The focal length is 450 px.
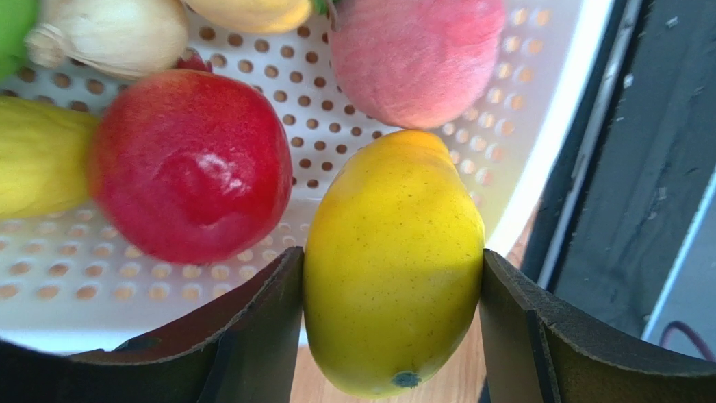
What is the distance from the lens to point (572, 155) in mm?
303

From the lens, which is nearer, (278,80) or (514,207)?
(514,207)

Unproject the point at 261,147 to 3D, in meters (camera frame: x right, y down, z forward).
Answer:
(-0.035, -0.020, 0.166)

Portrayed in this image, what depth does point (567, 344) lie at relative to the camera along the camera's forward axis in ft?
0.233

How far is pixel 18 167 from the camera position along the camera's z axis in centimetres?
16.6

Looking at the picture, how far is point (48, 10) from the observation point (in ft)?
0.501

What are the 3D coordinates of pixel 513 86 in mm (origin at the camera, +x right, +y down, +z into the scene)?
(68, -50, 188)

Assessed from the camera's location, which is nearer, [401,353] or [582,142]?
[401,353]

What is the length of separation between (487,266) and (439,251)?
16mm

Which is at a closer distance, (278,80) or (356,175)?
(356,175)

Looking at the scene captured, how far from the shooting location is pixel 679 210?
333mm

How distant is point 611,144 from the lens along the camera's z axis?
29.4cm

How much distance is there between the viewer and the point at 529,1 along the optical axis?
0.592 feet

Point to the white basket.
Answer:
(558, 91)

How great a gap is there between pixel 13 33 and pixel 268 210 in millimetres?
95

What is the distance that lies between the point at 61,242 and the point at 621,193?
33.8 cm

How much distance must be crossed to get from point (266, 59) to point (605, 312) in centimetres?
33.2

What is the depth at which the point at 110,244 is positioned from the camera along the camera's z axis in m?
0.193
